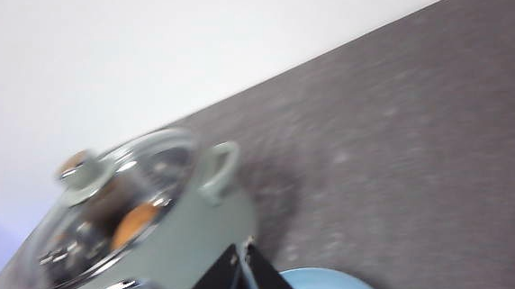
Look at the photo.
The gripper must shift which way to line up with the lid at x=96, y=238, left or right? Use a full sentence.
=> Relative to my fingers, the lid at x=96, y=238 is on my left.
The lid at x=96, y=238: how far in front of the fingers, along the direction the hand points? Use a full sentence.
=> To be level with the lid at x=96, y=238, the gripper must still advance 32.9 centimeters.
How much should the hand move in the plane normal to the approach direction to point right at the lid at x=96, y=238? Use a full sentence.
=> Aligning the claw with the lid at x=96, y=238 in the tool frame takes 17.9 centimeters left and 18.3 centimeters down.
